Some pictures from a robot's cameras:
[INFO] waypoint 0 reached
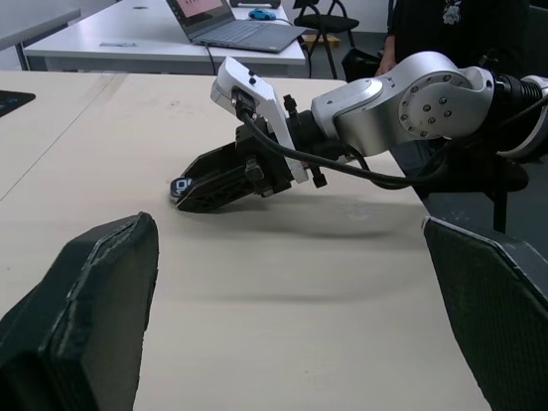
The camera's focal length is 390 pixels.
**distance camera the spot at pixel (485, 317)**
Approximately 7.7 centimeters.

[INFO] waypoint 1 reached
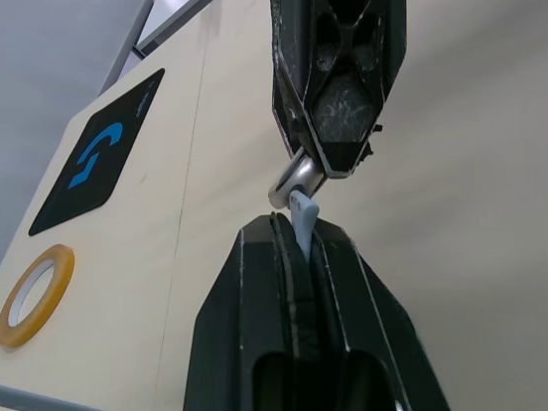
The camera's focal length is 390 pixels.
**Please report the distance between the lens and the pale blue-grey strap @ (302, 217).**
Approximately 7.8 centimeters.

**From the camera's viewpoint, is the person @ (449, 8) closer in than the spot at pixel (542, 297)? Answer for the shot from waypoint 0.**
No.

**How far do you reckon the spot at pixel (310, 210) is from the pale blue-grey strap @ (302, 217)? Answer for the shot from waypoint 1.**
Approximately 0.2 centimeters.

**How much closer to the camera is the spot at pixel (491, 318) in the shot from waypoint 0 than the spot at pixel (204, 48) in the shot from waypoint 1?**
48.2 centimeters.

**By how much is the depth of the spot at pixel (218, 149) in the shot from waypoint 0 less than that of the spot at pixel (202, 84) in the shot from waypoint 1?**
13.6 centimeters.

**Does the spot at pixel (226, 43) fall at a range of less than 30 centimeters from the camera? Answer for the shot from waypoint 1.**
No.

